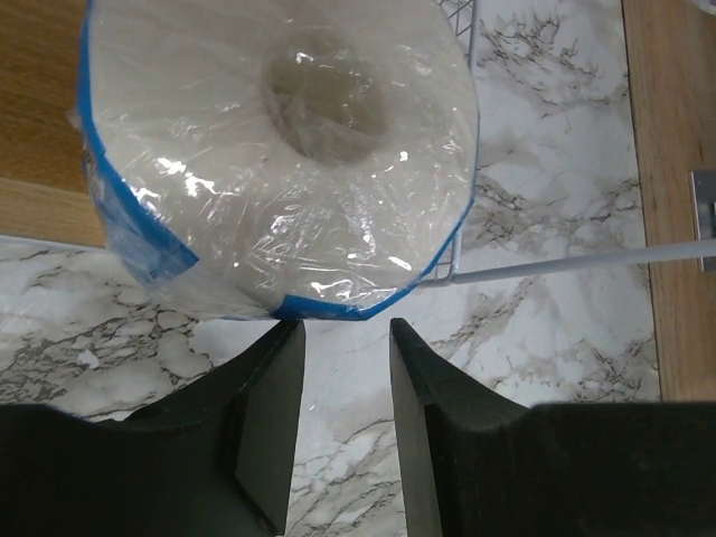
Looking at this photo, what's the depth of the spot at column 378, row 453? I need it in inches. About 9.8in
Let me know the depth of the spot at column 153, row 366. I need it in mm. About 193mm
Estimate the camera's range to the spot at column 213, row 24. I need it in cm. About 10.9cm
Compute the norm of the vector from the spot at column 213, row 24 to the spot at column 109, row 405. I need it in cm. About 15.6cm
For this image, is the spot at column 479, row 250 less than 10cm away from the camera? No
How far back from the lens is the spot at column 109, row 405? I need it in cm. About 18.4cm
